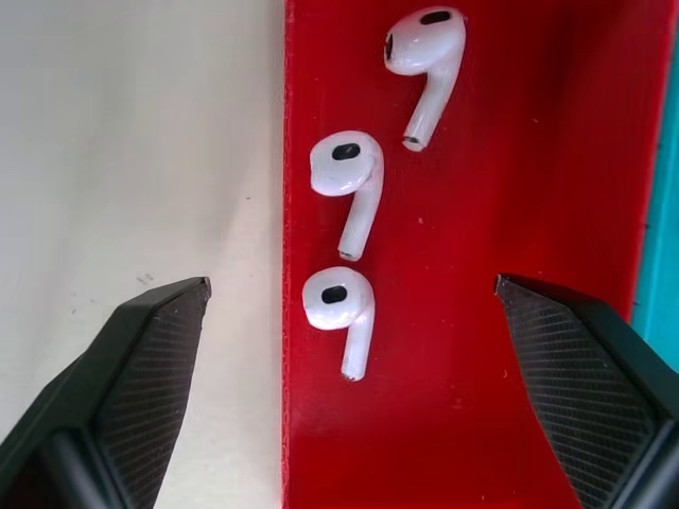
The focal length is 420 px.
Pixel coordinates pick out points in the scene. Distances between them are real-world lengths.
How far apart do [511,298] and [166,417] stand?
77 mm

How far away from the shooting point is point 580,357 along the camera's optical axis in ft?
0.229

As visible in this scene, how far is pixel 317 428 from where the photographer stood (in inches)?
5.66

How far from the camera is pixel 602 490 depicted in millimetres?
66

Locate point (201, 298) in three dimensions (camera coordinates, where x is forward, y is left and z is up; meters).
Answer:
(0.098, 0.031, -0.010)

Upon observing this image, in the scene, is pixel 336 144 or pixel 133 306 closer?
pixel 133 306

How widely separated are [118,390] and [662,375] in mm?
79

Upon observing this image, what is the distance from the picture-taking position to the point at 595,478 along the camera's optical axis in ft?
0.222

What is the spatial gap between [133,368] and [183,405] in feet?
0.081

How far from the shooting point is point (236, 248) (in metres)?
0.142

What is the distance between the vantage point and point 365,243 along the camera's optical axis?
13.1 centimetres

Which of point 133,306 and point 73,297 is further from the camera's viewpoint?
point 73,297

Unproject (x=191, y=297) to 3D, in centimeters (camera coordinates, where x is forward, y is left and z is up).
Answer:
(9.0, 3.1, -0.9)

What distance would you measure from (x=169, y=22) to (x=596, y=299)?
142 mm

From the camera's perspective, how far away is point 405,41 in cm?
11.3

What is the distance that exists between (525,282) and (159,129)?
0.389 feet

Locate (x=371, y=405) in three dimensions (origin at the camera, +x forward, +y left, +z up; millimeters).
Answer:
(137, -12, -49)

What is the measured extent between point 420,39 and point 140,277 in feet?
0.376

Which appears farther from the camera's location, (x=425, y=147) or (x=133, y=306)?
(x=425, y=147)

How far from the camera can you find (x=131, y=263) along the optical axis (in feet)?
0.463

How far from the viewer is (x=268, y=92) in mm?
136
